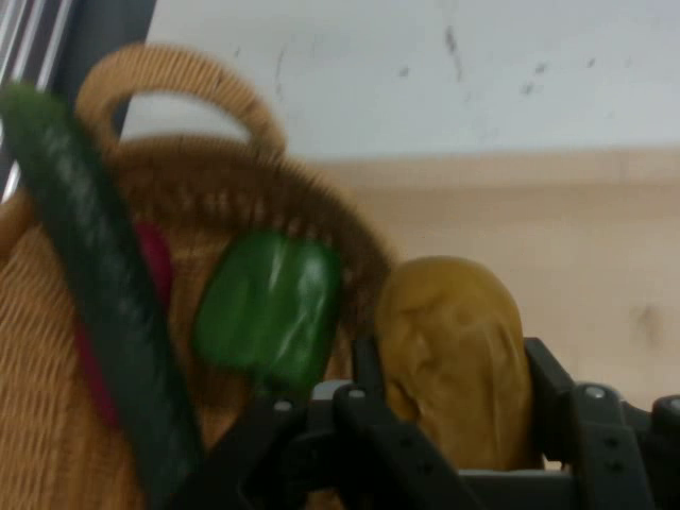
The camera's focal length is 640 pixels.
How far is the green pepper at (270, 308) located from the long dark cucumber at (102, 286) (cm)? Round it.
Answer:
Around 8 centimetres
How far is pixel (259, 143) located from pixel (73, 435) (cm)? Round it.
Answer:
Around 20 centimetres
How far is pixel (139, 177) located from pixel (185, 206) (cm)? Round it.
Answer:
Around 3 centimetres
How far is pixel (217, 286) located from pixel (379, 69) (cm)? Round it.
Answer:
Around 19 centimetres
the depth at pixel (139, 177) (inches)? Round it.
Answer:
Around 14 inches
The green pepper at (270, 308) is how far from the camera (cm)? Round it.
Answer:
Around 31 centimetres
